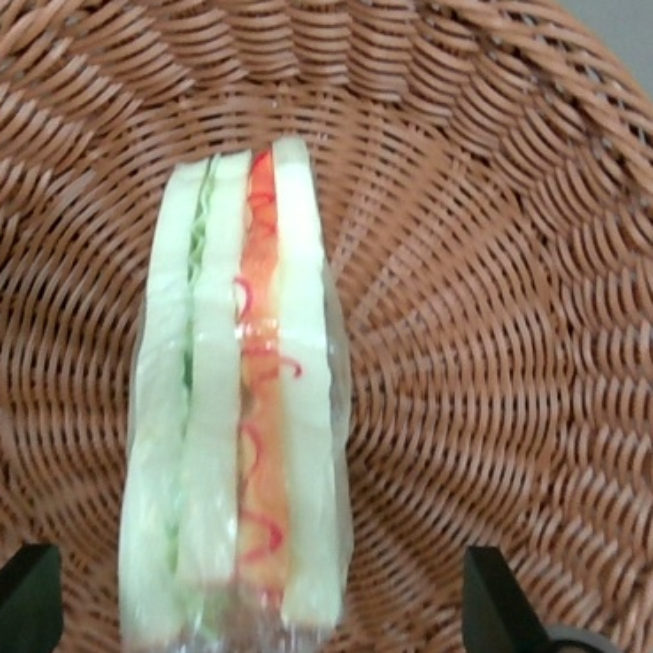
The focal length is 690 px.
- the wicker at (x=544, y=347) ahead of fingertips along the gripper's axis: 0.096 m
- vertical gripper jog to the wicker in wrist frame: Up 0.034 m
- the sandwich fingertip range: 0.031 m
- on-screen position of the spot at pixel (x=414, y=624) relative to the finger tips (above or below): Below
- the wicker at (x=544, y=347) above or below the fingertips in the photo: Above
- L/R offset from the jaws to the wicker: Right 0.096 m
